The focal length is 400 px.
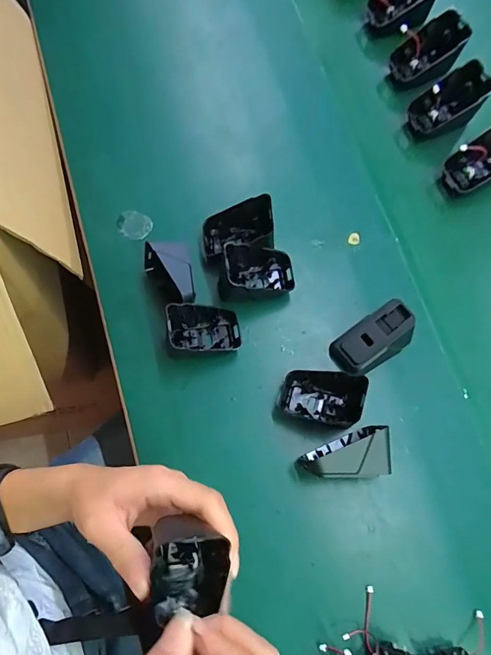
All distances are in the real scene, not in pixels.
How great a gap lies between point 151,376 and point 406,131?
384 mm

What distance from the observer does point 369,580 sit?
11.93 inches

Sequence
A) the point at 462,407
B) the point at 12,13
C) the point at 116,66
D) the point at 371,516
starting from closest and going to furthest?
the point at 371,516 < the point at 462,407 < the point at 12,13 < the point at 116,66

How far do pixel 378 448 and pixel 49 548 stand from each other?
0.36 m

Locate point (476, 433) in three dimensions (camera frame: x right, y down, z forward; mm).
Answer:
(206, 107, 380)

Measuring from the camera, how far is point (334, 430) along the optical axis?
36.1cm

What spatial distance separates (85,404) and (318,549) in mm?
667

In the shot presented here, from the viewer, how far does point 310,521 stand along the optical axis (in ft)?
1.06

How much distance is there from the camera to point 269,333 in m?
0.41

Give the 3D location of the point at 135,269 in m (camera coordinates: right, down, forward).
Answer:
(-0.117, -0.047, 0.438)

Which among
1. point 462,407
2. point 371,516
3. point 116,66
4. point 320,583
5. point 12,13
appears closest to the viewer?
point 320,583

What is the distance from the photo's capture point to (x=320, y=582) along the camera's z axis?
11.81 inches

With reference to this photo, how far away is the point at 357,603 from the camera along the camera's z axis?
0.29 m

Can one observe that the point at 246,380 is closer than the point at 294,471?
No

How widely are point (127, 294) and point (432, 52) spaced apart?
0.41 meters

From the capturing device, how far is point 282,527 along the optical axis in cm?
31.8

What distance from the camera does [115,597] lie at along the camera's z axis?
36.9cm

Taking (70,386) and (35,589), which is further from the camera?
(70,386)

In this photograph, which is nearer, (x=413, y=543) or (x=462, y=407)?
(x=413, y=543)

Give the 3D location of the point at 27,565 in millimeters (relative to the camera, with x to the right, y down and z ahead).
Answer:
(-237, 261, 359)

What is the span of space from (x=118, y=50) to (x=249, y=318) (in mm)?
469

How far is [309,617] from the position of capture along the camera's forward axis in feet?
0.93

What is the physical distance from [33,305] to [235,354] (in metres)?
0.25
